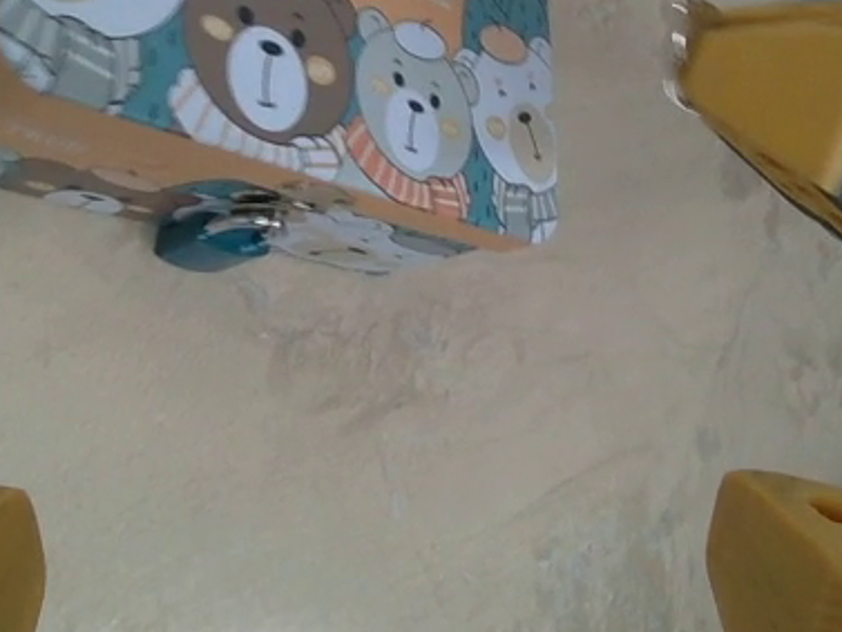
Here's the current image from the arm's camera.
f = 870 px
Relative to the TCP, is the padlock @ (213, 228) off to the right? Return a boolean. False
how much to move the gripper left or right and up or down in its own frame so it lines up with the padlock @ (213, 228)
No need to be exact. Left 0.04 m, down 0.04 m
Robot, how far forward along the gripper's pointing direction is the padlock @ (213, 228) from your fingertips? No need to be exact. 0.14 m
